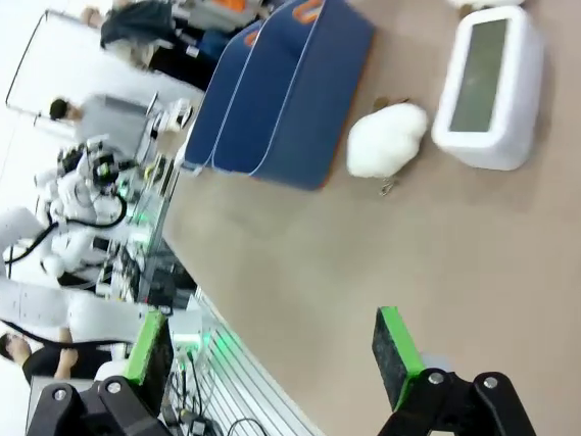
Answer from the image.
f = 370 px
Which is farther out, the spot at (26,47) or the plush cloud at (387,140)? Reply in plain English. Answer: It would be the spot at (26,47).
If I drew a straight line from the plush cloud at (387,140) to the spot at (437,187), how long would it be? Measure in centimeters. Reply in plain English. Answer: Around 6.5 cm.
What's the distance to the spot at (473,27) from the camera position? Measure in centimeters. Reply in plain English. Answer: Approximately 26.5 cm.
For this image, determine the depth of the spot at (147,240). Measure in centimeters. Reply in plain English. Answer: Roughly 211.6 cm from the viewpoint.
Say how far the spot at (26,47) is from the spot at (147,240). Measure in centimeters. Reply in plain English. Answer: Roughly 244.1 cm in a straight line.
